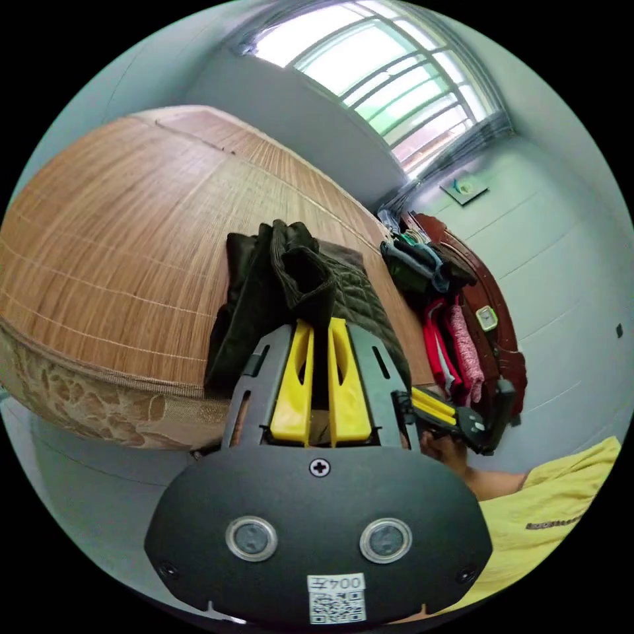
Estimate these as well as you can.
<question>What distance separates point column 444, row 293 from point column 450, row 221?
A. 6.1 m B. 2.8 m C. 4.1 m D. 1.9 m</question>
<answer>D.</answer>
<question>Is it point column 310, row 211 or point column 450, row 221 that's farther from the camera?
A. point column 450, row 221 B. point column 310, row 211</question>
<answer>A.</answer>
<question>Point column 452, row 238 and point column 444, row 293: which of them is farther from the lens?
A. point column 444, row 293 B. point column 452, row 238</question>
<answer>B.</answer>
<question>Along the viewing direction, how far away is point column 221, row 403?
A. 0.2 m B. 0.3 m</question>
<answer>B.</answer>
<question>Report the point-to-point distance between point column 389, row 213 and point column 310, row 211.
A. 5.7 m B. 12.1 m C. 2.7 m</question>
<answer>C.</answer>
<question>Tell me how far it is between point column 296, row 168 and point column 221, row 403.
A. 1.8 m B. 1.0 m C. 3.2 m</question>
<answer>A.</answer>
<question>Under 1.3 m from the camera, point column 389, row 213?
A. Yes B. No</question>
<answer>B.</answer>
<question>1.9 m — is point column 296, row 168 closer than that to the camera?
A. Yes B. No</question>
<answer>A.</answer>
